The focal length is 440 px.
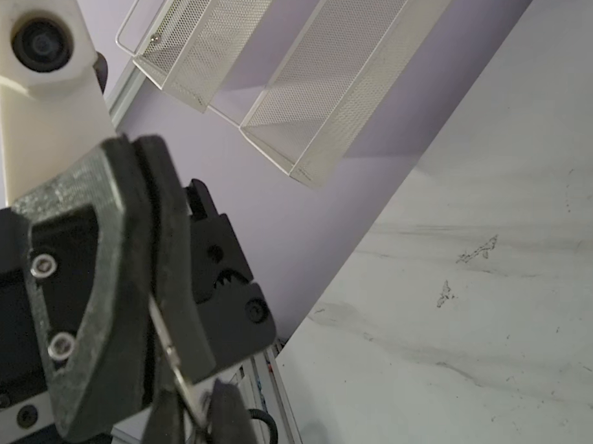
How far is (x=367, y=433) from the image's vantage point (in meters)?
0.511

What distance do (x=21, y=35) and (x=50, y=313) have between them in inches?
3.72

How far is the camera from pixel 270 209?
66.8 cm

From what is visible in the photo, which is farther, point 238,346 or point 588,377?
point 588,377

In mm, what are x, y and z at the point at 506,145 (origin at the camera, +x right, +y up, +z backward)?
(223, 85, -545)

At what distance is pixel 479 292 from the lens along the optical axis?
48.5 centimetres

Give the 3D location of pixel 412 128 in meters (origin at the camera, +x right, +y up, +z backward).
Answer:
(0.161, 0.132, -0.684)

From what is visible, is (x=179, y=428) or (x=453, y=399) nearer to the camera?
(x=179, y=428)

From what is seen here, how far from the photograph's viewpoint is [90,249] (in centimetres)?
11.7

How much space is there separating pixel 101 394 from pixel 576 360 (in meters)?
0.387

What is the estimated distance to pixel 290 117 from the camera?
1.960 feet

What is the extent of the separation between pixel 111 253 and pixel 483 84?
63.3 centimetres

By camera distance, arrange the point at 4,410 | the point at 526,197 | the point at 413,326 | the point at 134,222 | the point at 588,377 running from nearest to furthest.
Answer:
the point at 134,222
the point at 4,410
the point at 588,377
the point at 526,197
the point at 413,326

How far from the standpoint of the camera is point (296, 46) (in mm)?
574

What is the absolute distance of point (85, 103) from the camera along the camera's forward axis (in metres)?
0.152

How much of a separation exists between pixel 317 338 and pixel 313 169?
24.5cm

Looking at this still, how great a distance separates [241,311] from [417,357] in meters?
0.397

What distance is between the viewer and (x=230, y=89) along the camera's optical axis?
23.02 inches

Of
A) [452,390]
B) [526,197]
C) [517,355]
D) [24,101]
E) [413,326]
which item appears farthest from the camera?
[413,326]

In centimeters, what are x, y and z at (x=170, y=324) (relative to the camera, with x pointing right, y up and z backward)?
(-2.7, -2.0, -9.1)

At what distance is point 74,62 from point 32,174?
0.043 meters

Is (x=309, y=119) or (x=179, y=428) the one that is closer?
(x=179, y=428)

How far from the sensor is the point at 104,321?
8.5 cm
